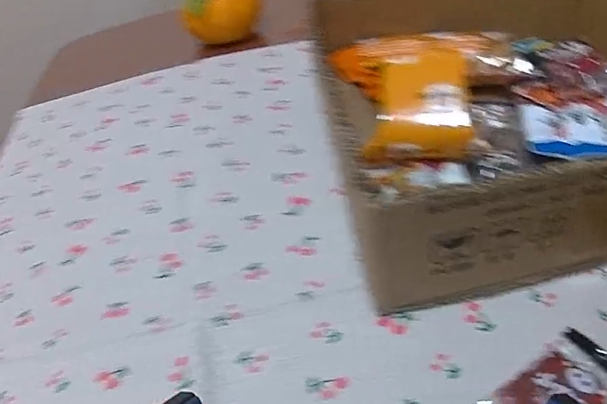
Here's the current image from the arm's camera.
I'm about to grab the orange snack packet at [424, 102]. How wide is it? 5.0 centimetres
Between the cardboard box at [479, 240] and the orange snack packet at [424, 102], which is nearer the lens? the cardboard box
